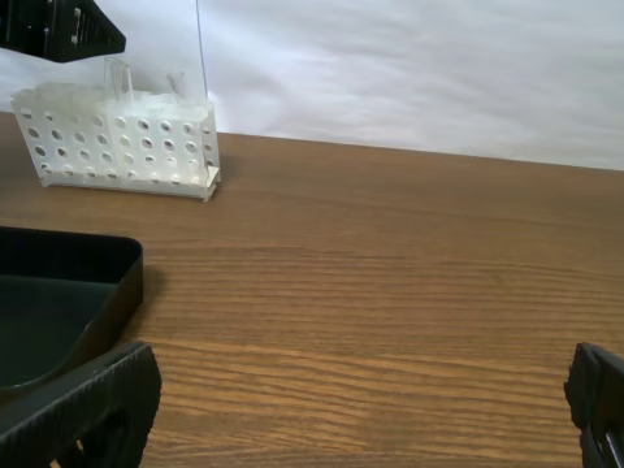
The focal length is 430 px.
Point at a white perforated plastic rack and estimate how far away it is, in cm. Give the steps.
Pixel: (120, 138)
Opposite edges: (112, 188), (123, 63)
Size in pixels = sqrt((123 - 112)**2 + (188 - 63)**2) = 125 px
True size ~ 13.0 cm
Distance = focal length * true size / size in pixels = 430 * 13.0 / 125 = 44.7 cm
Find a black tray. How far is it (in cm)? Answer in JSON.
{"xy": [44, 285], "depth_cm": 33.3}
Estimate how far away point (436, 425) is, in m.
0.27
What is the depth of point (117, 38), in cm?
38.7
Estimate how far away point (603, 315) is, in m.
0.37
